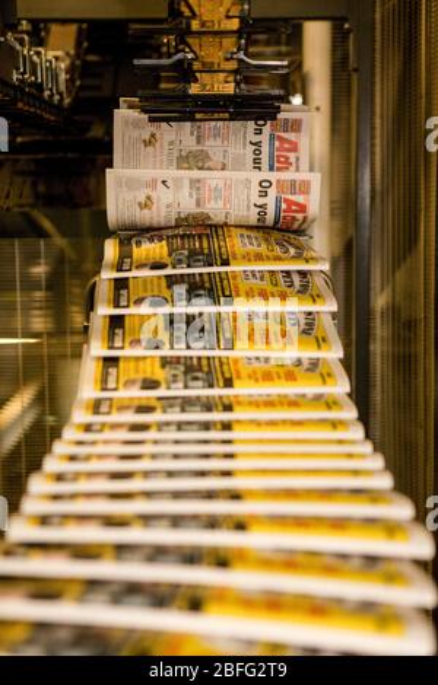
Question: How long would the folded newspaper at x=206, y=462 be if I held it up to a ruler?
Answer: 0.35 meters.

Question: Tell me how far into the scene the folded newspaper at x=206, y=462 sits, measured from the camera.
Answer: 1.42 meters.

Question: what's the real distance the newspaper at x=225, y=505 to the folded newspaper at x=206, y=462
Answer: 0.10 meters.

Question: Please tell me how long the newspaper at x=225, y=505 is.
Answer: 0.38 meters.

